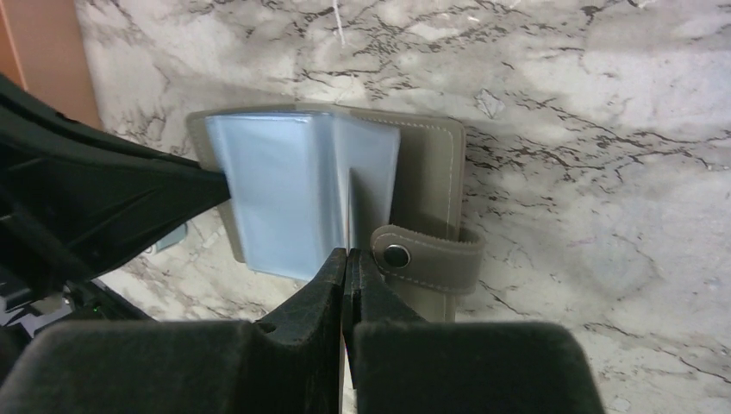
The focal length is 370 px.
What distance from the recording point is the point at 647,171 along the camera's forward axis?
0.128 metres

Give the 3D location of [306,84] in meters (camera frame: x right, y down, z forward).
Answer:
(-0.031, -0.063, 0.188)

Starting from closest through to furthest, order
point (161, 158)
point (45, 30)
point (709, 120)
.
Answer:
1. point (709, 120)
2. point (161, 158)
3. point (45, 30)

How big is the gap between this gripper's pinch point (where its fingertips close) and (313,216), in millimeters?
48

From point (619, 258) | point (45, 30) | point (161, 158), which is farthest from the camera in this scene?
point (45, 30)

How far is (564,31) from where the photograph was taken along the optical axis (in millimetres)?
127

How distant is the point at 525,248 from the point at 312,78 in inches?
5.04

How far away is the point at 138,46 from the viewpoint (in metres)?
0.247

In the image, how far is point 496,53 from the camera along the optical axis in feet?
0.457

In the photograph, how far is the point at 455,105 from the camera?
0.505ft

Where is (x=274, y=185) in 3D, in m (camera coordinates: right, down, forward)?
(-0.048, -0.012, 0.192)

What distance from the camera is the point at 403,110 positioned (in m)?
0.166

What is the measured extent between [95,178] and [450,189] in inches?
6.27

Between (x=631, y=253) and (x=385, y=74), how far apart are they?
0.121 meters

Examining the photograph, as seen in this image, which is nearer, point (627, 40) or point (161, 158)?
point (627, 40)

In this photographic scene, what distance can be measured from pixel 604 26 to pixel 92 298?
1.742ft

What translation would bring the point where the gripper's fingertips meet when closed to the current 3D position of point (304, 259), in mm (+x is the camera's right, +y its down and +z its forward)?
(-28, 9, 54)

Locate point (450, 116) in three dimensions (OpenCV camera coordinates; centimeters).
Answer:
(3.4, -3.9, 15.7)

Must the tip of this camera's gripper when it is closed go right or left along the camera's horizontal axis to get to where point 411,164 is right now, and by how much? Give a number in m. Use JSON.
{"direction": "right", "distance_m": 0.026}

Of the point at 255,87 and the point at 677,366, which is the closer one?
the point at 677,366

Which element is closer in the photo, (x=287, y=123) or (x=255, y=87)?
(x=287, y=123)

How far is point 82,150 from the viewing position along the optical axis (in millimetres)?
162

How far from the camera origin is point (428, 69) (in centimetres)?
15.5

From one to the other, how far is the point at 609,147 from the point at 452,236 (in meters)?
0.069

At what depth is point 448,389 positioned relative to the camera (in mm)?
31

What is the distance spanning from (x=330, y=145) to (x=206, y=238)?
0.520 feet

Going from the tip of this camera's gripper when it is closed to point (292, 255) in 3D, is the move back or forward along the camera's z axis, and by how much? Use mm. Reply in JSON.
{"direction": "forward", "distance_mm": 57}
